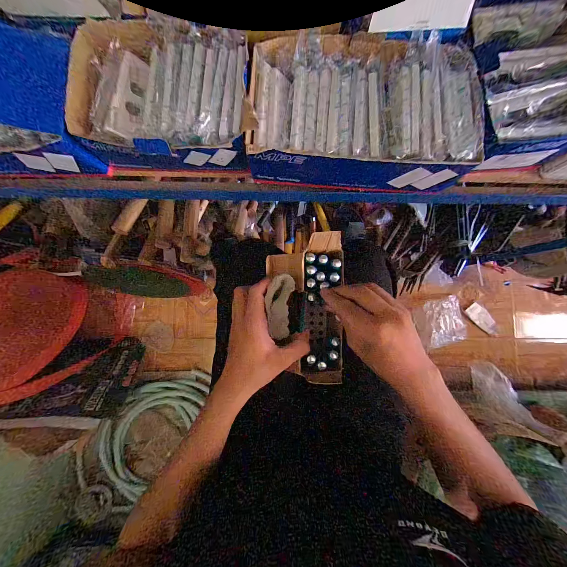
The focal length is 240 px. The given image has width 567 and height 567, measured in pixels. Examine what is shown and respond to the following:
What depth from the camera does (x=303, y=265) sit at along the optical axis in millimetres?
337

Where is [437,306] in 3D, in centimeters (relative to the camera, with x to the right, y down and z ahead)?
(65.2, 9.6, 102.1)

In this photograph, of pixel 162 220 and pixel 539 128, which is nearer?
pixel 539 128

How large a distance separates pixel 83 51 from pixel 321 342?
491 millimetres

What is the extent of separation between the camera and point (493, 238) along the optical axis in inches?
37.52

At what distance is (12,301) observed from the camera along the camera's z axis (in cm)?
72.5

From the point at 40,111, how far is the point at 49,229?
0.670m

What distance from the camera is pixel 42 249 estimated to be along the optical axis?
78.6 cm

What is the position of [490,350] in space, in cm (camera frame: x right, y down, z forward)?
(92.4, 30.0, 107.8)

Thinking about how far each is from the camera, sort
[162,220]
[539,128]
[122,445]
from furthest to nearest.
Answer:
1. [122,445]
2. [162,220]
3. [539,128]

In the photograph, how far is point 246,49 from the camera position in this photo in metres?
0.307

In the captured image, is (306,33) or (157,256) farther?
(157,256)

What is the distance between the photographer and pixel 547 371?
3.492 ft

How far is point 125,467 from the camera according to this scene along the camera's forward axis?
949mm

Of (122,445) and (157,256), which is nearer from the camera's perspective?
(157,256)

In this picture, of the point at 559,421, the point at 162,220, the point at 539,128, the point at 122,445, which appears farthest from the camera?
the point at 122,445

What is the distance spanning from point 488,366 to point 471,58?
1.008 m

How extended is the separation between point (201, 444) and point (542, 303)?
1.526 m

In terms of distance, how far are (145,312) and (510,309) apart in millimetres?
1681

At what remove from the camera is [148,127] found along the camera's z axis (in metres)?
0.305

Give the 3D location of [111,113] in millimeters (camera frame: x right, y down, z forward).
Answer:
(-223, -219, 312)

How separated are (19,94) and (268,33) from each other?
1.021 feet

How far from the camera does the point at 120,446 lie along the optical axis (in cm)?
94.9
